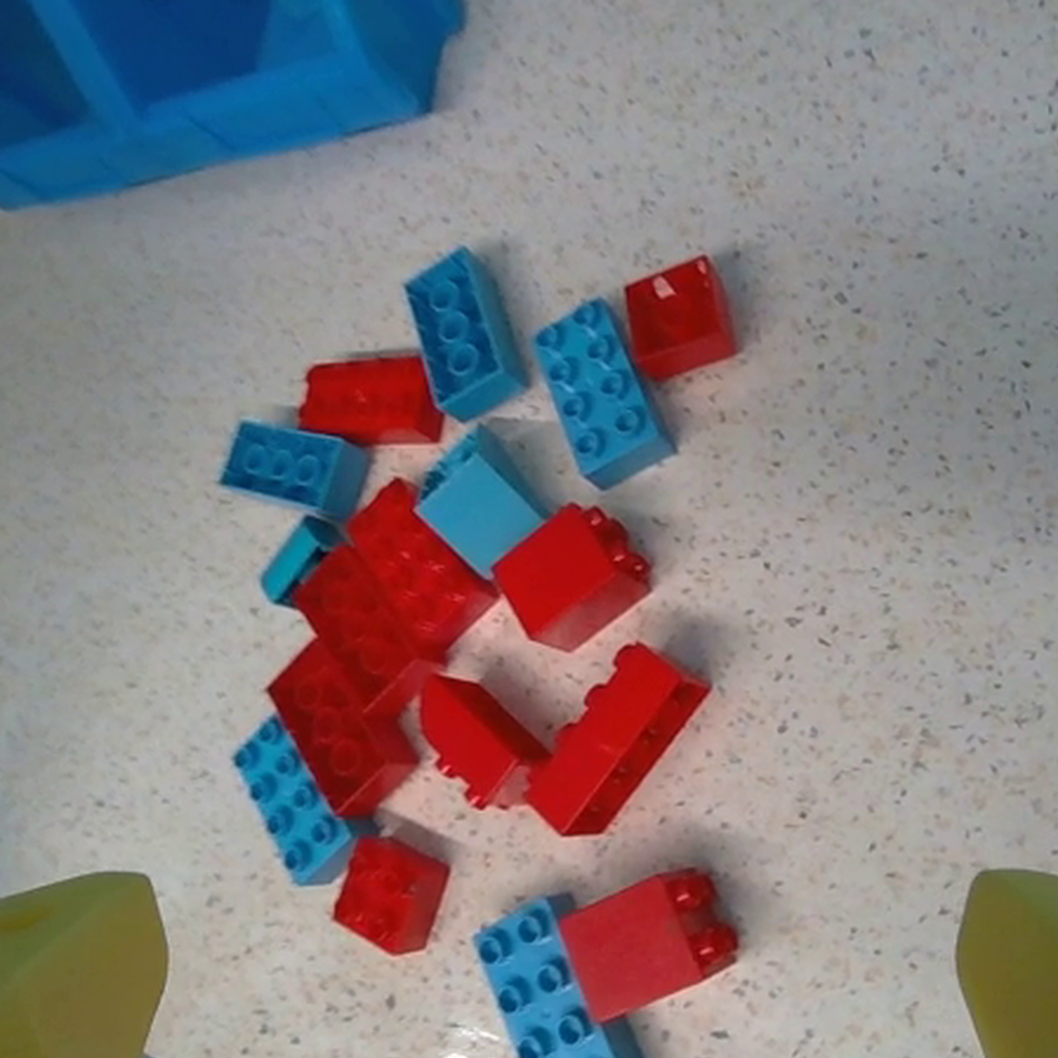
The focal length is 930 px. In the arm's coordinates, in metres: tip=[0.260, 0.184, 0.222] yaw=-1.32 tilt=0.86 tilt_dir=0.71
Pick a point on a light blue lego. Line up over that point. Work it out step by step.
Light blue lego: pixel (613, 422)
Spot straight below the gripper: (882, 869)
Offset right in the image ~ -0.069 m
Offset up in the image ~ 0.149 m
Image right, in the arm's axes = (cos(yaw), sin(yaw)) = (cos(-1.32), sin(-1.32)) = (0.248, -0.969)
Image up, in the arm's axes = (-sin(yaw), cos(yaw)) = (0.969, 0.248)
Move = offset right * image right + offset up * image up = -0.069 * (0.248, -0.969) + 0.149 * (0.969, 0.248) = (0.127, 0.104) m
New position = tip + move = (0.260, 0.184) + (0.127, 0.104) = (0.387, 0.288) m
Length of the move = sqrt(0.127**2 + 0.104**2) = 0.164 m
Already lined up (within 0.02 m)? 0.164 >= 0.02, so no
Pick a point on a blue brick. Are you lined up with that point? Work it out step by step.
Blue brick: pixel (477, 371)
Spot straight below the gripper: (882, 869)
Offset right in the image ~ -0.127 m
Offset up in the image ~ 0.185 m
Image right, in the arm's axes = (cos(yaw), sin(yaw)) = (cos(-1.32), sin(-1.32)) = (0.248, -0.969)
Image up, in the arm's axes = (-sin(yaw), cos(yaw)) = (0.969, 0.248)
Move = offset right * image right + offset up * image up = -0.127 * (0.248, -0.969) + 0.185 * (0.969, 0.248) = (0.148, 0.169) m
New position = tip + move = (0.260, 0.184) + (0.148, 0.169) = (0.408, 0.353) m
Length of the move = sqrt(0.148**2 + 0.169**2) = 0.225 m
Lined up (within 0.02 m)? 0.225 >= 0.02, so no
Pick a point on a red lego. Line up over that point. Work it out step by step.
Red lego: pixel (644, 943)
Spot straight below the gripper: (882, 869)
Offset right in the image ~ -0.064 m
Offset up in the image ~ -0.020 m
Image right, in the arm's axes = (cos(yaw), sin(yaw)) = (cos(-1.32), sin(-1.32)) = (0.248, -0.969)
Image up, in the arm's axes = (-sin(yaw), cos(yaw)) = (0.969, 0.248)
Move = offset right * image right + offset up * image up = -0.064 * (0.248, -0.969) + (-0.020) * (0.969, 0.248) = (-0.035, 0.057) m
New position = tip + move = (0.260, 0.184) + (-0.035, 0.057) = (0.225, 0.241) m
Length of the move = sqrt((-0.035)**2 + 0.057**2) = 0.067 m
Already lined up (within 0.02 m)? 0.067 >= 0.02, so no
